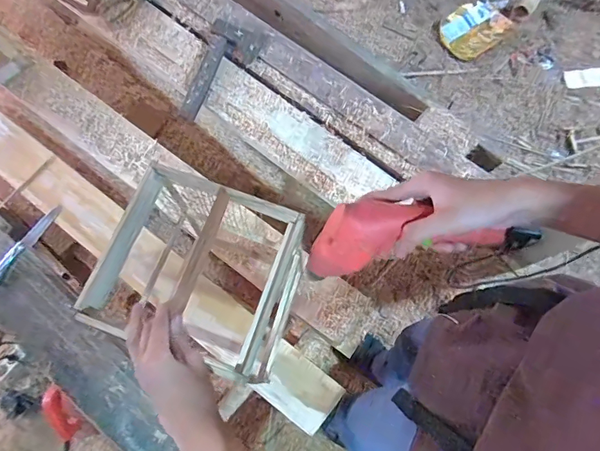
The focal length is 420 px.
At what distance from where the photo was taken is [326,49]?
1.212 meters

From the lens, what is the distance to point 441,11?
186.6 cm

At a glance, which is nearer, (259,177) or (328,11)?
(259,177)

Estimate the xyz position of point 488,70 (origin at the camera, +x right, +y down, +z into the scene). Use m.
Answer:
(0.774, -0.634, 1.720)

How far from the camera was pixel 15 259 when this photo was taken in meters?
0.884

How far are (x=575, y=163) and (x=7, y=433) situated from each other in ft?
7.147

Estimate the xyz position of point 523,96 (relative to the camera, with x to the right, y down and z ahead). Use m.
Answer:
(0.894, -0.516, 1.677)

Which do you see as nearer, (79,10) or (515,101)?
(79,10)

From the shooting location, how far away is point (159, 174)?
573mm

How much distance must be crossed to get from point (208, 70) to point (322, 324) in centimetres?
66.9

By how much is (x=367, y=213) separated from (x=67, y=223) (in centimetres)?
76.6

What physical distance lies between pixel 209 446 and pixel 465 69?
69.26 inches

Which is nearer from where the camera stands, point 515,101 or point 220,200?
point 220,200

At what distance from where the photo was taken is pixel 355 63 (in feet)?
3.872

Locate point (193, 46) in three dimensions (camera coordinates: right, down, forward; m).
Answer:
(-0.272, -0.457, 1.070)

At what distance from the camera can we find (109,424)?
825 mm

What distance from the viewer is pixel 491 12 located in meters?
1.791

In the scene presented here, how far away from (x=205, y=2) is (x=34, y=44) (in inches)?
25.27

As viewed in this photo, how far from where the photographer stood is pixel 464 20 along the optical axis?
177.8 cm

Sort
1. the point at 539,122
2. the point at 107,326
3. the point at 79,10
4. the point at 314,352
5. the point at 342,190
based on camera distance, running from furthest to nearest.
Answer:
the point at 539,122 → the point at 314,352 → the point at 79,10 → the point at 342,190 → the point at 107,326

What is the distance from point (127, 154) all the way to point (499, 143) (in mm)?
1354

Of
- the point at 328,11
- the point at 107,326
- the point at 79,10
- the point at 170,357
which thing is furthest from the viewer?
the point at 328,11

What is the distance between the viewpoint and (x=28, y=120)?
122.5 centimetres
